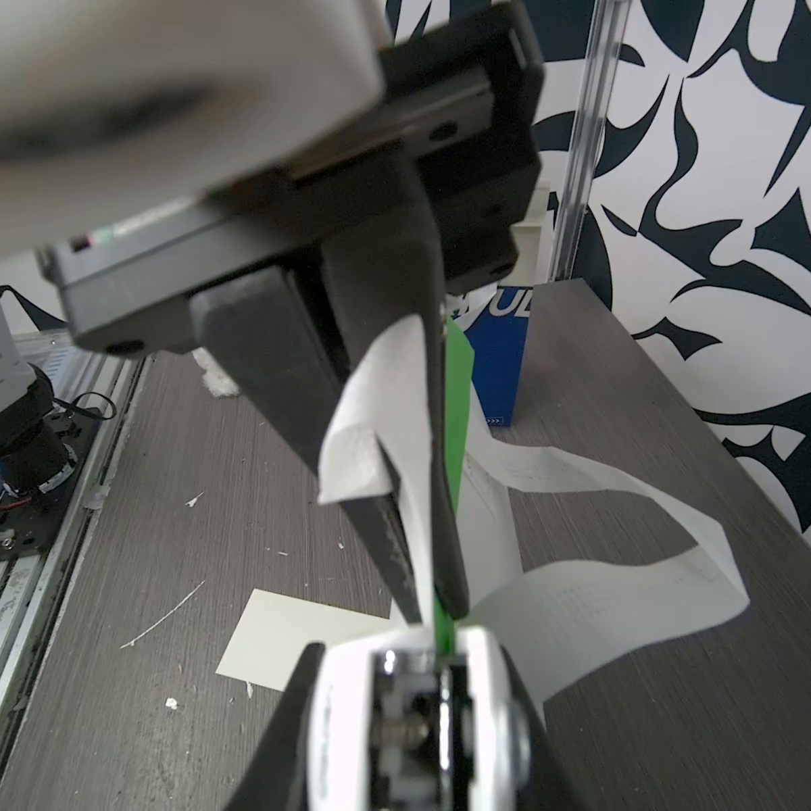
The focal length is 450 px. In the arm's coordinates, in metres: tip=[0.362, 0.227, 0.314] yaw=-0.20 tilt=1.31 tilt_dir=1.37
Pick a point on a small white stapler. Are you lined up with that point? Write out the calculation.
Small white stapler: at (418, 716)
Spot straight below the gripper: below the picture
Offset right in the picture ~ 0.000 m
Offset up in the picture ~ -0.014 m, ignoring height (the point only appears above the landing spot because of the viewpoint)
Picture right, in the arm's axes = (cos(yaw), sin(yaw)) = (cos(-0.20), sin(-0.20)) = (0.980, -0.199)
Picture up, in the arm's axes = (-sin(yaw), cos(yaw)) = (0.199, 0.980)
Move = offset right * picture right + offset up * picture up = 0.000 * (0.980, -0.199) + (-0.014) * (0.199, 0.980) = (-0.003, -0.014) m
Target = tip + move = (0.362, 0.227) + (-0.003, -0.014) = (0.359, 0.213) m
Distance to move = sqrt((-0.003)**2 + (-0.014)**2) = 0.014 m
Lined up (within 0.02 m)? 0.014 < 0.02, so yes
